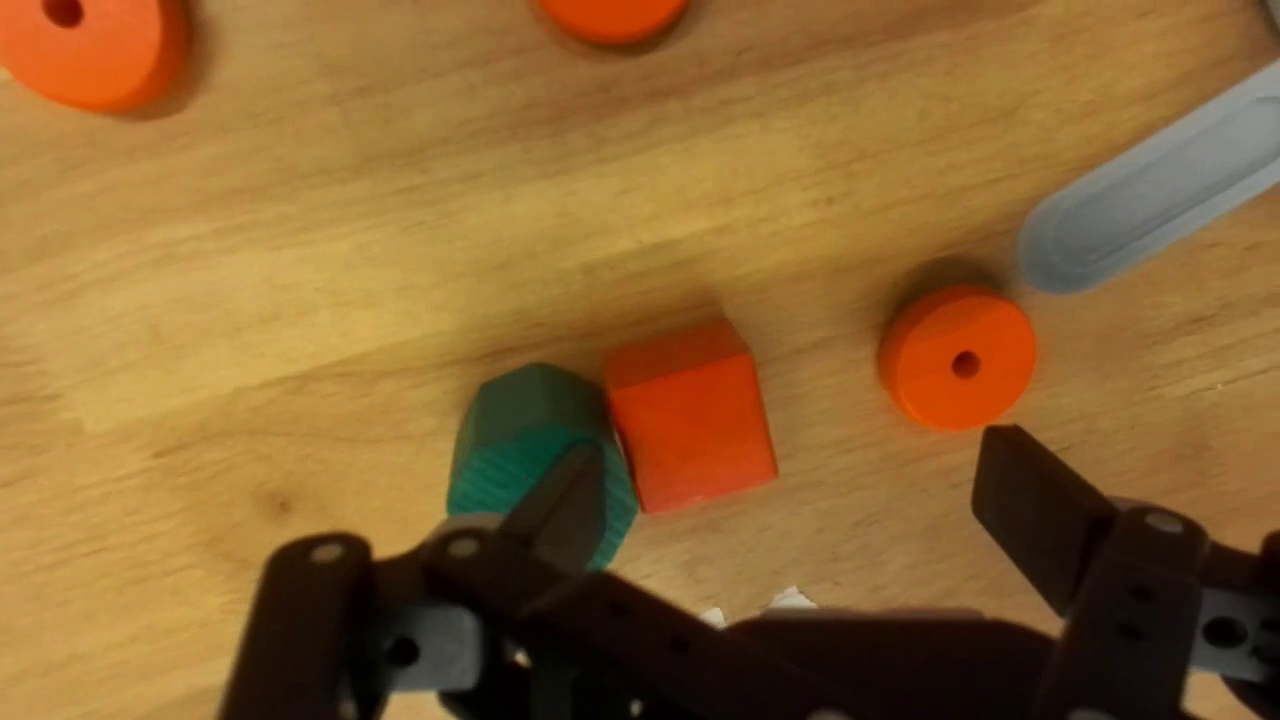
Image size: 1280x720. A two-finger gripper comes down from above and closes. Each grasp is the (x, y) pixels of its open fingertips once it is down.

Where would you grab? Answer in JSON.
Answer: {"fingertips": [[877, 444], [1020, 253]]}

